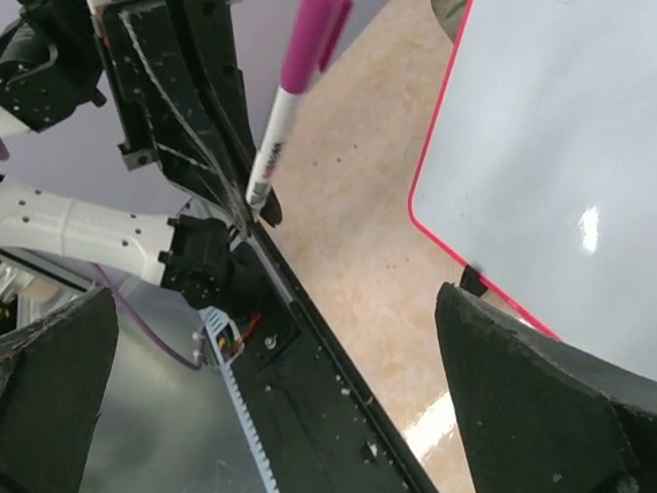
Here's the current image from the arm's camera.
For this image, determine the depth of the surface at (447, 260).
52.7 centimetres, roughly.
Need the closer of the surface at (580, 2) and the surface at (385, 412) to the camera.
It looks like the surface at (580, 2) is nearer.
how much farther is the surface at (467, 121) compared to the surface at (77, 437)
35.6 centimetres more distance.
What depth would a depth sensor at the camera report for the surface at (300, 468)?
Approximately 51.7 centimetres.
What distance separates the surface at (505, 231) from the camera?
It's about 44.2 centimetres away.
what's the real distance the surface at (77, 437) to the surface at (580, 2)
Approximately 40.6 centimetres.
How far off is the surface at (505, 231) from the surface at (467, 121)?
Approximately 10.5 centimetres.
